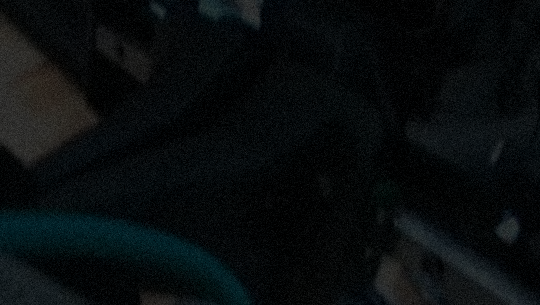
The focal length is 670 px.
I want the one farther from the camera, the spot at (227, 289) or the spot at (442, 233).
The spot at (442, 233)
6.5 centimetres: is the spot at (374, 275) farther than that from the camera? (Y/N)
Y
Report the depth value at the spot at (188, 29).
16.5 centimetres
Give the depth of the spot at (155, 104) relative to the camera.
15.1 centimetres
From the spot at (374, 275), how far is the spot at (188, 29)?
7.3 centimetres
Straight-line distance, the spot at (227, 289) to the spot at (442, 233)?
6.5 centimetres
